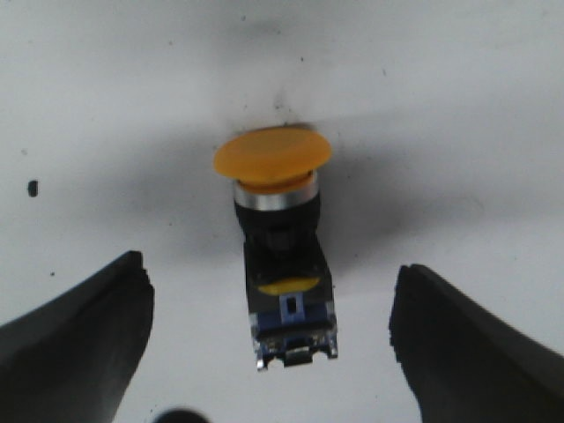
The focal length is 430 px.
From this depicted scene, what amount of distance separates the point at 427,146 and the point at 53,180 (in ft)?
0.437

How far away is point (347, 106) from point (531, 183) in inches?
3.22

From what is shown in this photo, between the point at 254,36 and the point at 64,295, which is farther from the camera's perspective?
the point at 254,36

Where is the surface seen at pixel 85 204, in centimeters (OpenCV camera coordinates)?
(-6.9, 0.5, 15.2)

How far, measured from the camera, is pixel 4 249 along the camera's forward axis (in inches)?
6.05

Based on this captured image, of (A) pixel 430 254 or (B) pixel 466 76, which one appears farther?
(A) pixel 430 254

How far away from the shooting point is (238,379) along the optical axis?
0.608 feet

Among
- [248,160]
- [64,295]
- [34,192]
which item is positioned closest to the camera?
[64,295]

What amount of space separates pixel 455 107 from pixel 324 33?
5.5 centimetres

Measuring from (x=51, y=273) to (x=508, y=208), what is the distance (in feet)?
0.578

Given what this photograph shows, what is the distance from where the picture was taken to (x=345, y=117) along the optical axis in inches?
6.04

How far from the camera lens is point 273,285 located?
132 millimetres

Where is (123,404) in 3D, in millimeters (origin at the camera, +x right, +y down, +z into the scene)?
(-66, 89, 182)

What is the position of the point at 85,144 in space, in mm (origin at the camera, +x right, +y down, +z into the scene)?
(-66, -16, 146)

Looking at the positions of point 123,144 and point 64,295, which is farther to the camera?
point 123,144

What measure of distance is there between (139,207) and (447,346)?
111 millimetres

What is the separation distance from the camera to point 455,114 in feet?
0.518

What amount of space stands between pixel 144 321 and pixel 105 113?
7.3 centimetres

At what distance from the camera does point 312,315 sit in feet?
0.459

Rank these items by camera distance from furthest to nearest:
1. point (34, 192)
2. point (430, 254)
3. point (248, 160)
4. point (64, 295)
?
point (430, 254) > point (34, 192) > point (248, 160) > point (64, 295)

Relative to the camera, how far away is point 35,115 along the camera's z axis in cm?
14.1

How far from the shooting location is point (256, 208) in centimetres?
13.0

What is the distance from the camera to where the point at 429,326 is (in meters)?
0.092
